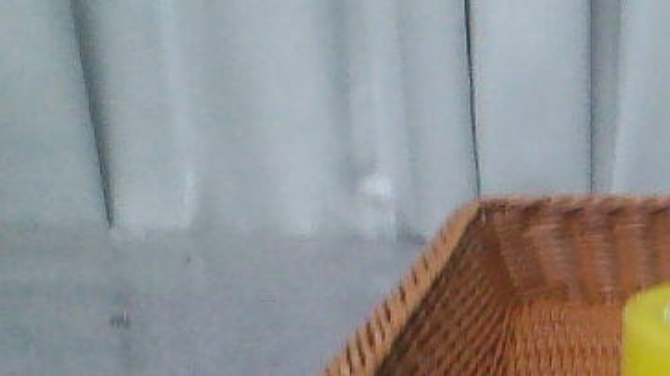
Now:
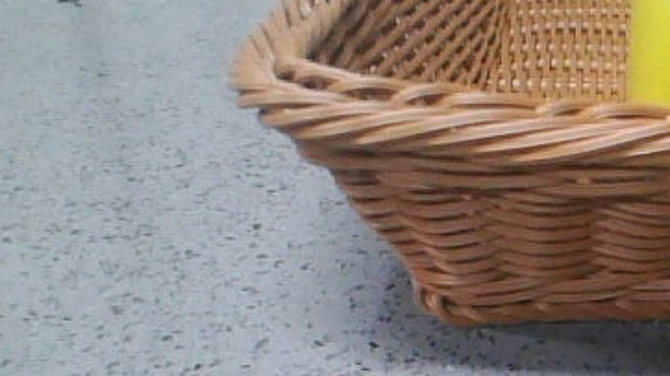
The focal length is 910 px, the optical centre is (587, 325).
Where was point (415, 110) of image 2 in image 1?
out of view
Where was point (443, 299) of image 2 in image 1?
out of view
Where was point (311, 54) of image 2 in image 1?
out of view
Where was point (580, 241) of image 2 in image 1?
out of view
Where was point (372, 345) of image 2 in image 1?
out of view
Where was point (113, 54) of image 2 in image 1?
[159, 373]
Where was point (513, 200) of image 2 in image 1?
out of view
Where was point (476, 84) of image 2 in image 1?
out of view
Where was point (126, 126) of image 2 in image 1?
out of view
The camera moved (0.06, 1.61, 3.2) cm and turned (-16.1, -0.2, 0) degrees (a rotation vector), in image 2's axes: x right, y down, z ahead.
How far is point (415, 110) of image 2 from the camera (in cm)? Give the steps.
Same point in image 1: out of view, so can't triangulate
Estimated depth ≈ 16.9 cm
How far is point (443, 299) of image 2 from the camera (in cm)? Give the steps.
Same point in image 1: out of view, so can't triangulate
Estimated depth ≈ 22.6 cm
